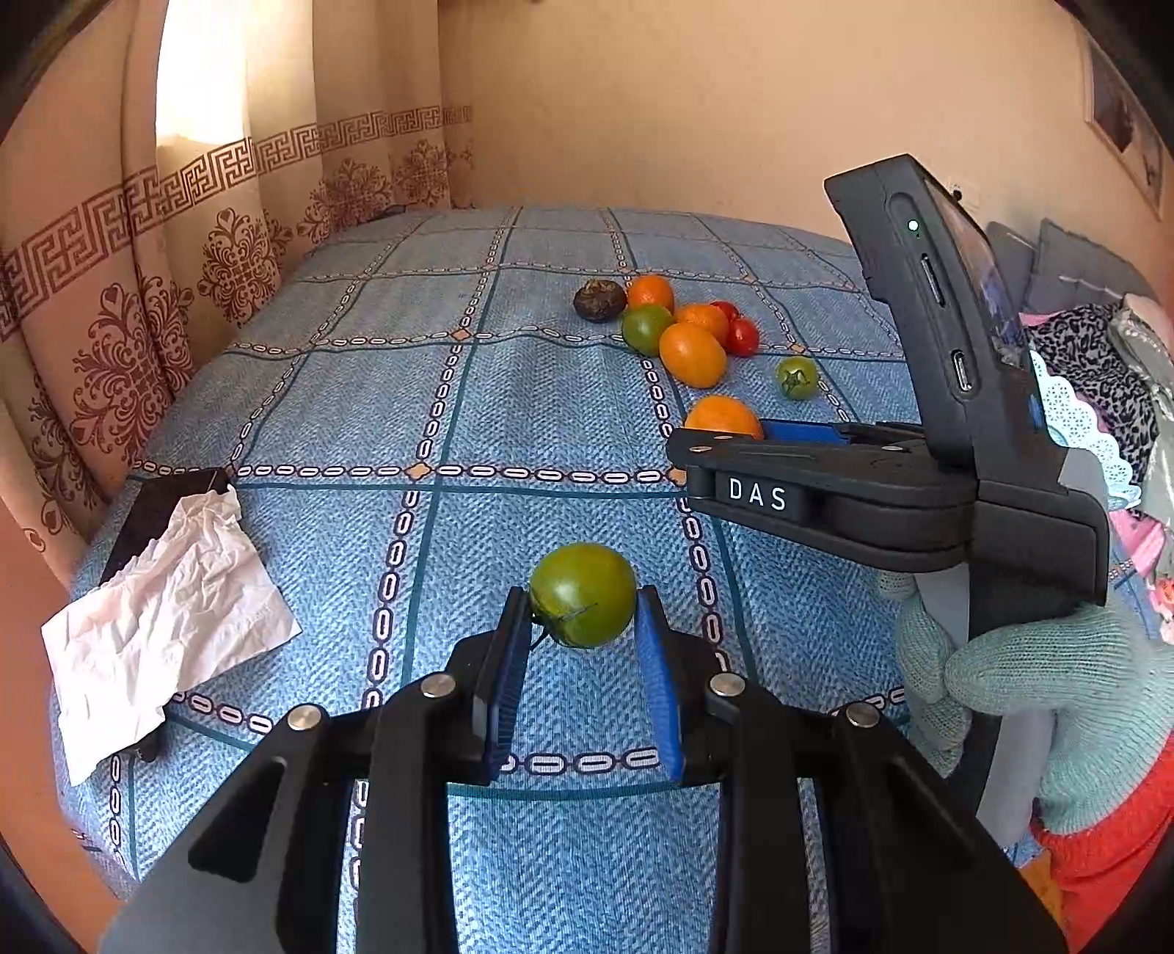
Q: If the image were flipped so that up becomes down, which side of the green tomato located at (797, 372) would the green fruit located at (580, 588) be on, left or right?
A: Left
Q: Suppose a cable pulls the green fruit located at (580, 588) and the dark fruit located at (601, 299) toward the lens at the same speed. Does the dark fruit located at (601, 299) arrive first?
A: No
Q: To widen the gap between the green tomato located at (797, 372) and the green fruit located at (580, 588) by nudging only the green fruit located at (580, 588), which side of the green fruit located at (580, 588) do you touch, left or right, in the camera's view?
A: Right
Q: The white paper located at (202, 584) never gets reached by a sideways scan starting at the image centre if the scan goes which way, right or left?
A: Right
